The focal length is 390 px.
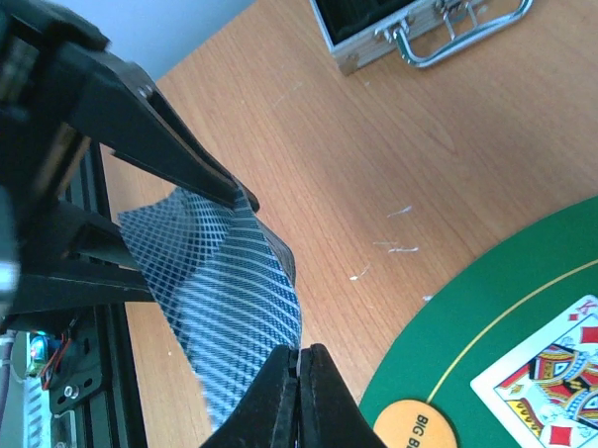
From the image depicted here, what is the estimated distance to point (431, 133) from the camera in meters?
0.299

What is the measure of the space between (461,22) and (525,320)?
244 millimetres

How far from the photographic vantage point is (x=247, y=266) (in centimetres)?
14.8

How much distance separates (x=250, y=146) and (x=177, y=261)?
0.231 meters

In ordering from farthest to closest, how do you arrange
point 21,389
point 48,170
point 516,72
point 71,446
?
point 21,389
point 71,446
point 516,72
point 48,170

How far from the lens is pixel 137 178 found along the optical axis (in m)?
0.442

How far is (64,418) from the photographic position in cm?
35.2

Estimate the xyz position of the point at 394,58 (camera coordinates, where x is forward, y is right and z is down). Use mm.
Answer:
(340, 84, -145)

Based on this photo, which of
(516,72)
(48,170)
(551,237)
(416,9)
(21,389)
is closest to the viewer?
(48,170)

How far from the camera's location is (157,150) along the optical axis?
0.130m

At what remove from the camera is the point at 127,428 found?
320 millimetres

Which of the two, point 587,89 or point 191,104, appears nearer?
point 587,89

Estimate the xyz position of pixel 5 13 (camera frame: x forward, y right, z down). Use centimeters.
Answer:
(10.2, -7.8, -5.6)

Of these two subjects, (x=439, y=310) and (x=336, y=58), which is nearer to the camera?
(x=439, y=310)

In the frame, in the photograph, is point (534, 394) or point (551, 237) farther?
point (551, 237)

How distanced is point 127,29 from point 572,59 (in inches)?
19.45

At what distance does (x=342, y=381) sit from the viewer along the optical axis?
0.238 ft

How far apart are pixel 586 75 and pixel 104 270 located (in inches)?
12.52

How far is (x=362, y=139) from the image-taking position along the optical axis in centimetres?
32.4

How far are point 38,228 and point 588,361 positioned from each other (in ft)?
0.889

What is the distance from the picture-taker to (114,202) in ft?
1.458

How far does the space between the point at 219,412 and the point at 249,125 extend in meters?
0.319

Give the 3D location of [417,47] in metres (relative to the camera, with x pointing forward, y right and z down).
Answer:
(0.333, 0.102, -0.152)
